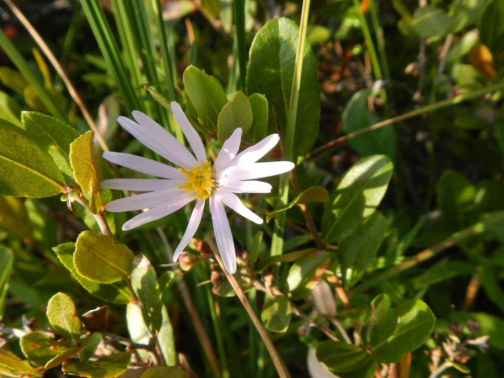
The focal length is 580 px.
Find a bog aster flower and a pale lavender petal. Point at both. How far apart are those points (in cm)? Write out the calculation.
Bog aster flower: pixel (191, 178), depth ~ 12.3 cm
Pale lavender petal: pixel (143, 165), depth ~ 11.7 cm
Gap in the image plane ~ 0.9 cm
Depth gap = 12.3 - 11.7 = 0.6 cm
Straight-line distance = sqrt(gap in the image plane**2 + depth gap**2) = sqrt(0.9**2 + 0.6**2) = 1.1 cm
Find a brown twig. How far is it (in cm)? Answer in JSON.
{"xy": [96, 216], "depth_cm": 11.0}
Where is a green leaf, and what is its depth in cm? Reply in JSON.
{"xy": [280, 78], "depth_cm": 11.7}
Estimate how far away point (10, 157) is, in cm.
10.8
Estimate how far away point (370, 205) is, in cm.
12.3
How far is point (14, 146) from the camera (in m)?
0.107
